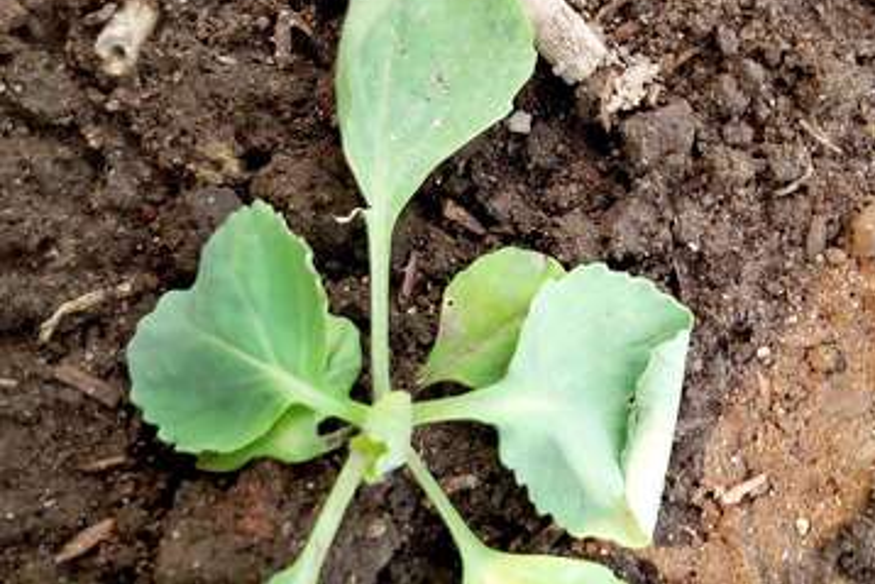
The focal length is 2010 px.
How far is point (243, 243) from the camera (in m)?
0.35
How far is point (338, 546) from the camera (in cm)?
36.7
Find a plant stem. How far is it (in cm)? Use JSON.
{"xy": [380, 301], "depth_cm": 37.5}
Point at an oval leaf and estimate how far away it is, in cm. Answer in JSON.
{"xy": [426, 47], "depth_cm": 38.4}
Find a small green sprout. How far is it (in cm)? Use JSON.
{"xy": [512, 377], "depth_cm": 37.4}
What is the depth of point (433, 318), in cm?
39.3
